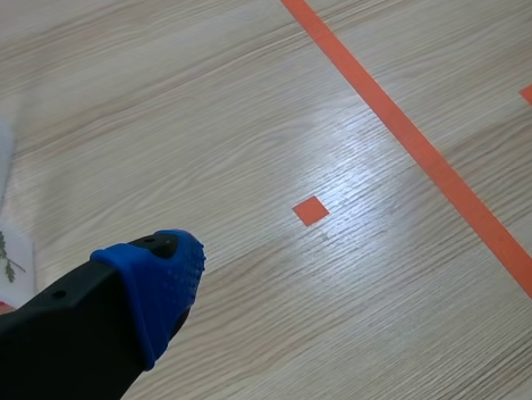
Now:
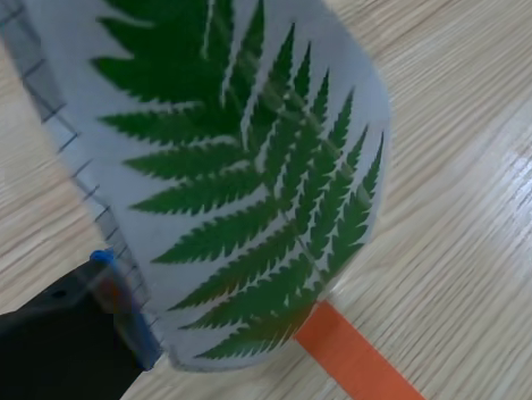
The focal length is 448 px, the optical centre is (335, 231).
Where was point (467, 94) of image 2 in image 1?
[483, 3]
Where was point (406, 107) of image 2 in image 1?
[443, 6]
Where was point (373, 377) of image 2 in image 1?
[392, 112]
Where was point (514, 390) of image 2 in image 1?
[463, 129]
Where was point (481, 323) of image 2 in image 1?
[454, 101]
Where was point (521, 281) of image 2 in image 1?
[483, 88]
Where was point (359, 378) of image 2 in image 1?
[384, 111]
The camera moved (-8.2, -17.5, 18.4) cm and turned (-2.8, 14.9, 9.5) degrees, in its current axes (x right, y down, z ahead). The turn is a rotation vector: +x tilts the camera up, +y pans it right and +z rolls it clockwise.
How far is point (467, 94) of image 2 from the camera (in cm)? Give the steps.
In image 1: (483, 3)
Lens distortion: small
With the camera's turn undone = (483, 3) rotated by (2.8, -14.9, -9.5) degrees = (324, -27)
Disparity in x = 324 - 467 = -143 px
Pixels from centre = 324 - 335 = -11 px
Depth = (focal length × move right - pixels from centre × move ahead) / disparity = (448 × (-8.2) - (-11) × 18.4) / (-143) = (-3673.6 - (-202.4)) / (-143) = -3471.2 / (-143) = 24.3 cm
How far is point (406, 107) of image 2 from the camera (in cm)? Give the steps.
In image 1: (443, 6)
Lens distortion: small
With the camera's turn undone = (443, 6) rotated by (2.8, -14.9, -9.5) degrees = (286, -23)
Disparity in y = -23 - 107 = -130 px
Pixels from centre = -23 - 231 = -254 px
Depth = (focal length × move down - pixels from centre × move ahead) / disparity = (448 × (-17.5) - (-254) × 18.4) / (-130) = (-7840 - (-4673.6)) / (-130) = -3166.4 / (-130) = 24.4 cm
